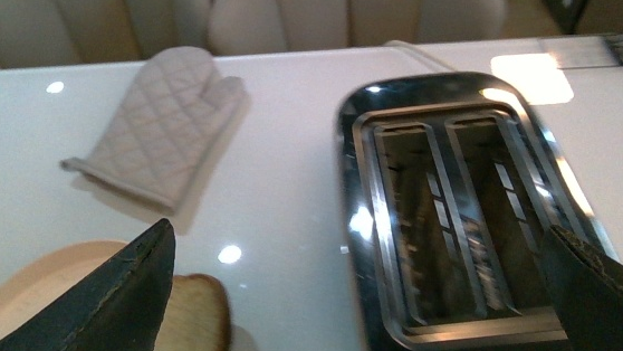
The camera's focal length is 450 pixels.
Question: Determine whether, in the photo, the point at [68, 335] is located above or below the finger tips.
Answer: below

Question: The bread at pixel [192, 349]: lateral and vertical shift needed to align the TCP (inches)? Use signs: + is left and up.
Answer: (+4.4, -10.0)

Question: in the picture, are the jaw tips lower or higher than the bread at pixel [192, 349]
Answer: higher

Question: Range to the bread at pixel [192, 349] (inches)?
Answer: 13.9

